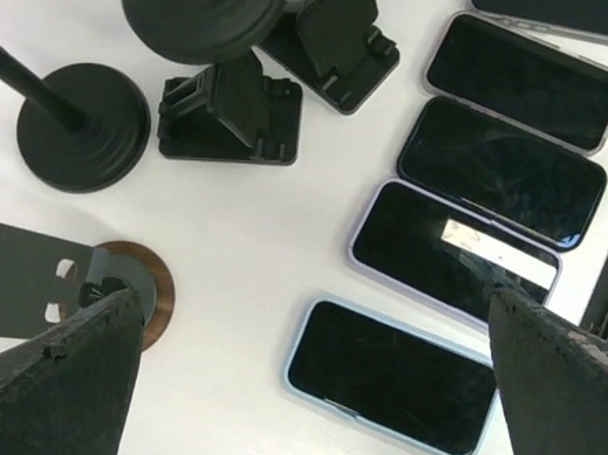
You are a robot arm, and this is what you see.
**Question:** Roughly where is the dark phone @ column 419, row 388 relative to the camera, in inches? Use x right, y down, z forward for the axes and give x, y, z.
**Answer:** (2.8, 4.7, 16.9)

